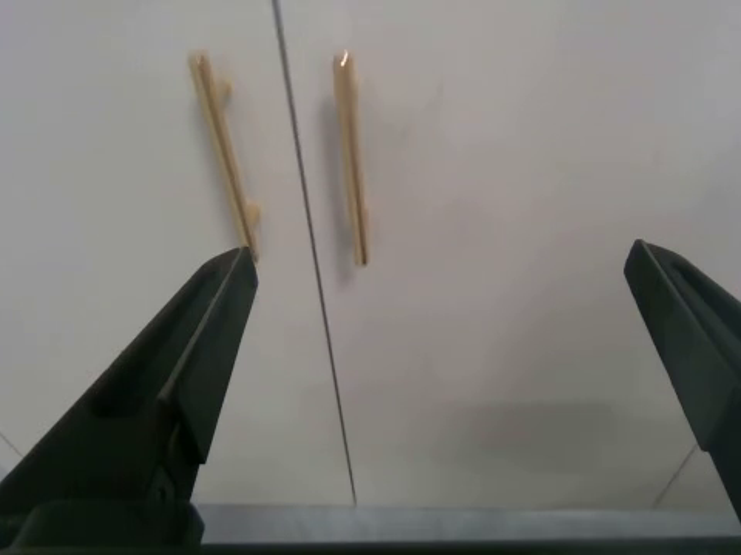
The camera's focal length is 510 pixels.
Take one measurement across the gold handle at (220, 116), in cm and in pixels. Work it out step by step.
Real size ≈ 12.6 cm
Edges: (202, 52), (254, 231)
Apparent size = √((254 - 202)² + (231 - 52)²) = 186 px
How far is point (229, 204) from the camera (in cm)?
35.8
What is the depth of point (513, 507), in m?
0.741
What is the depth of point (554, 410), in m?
0.530
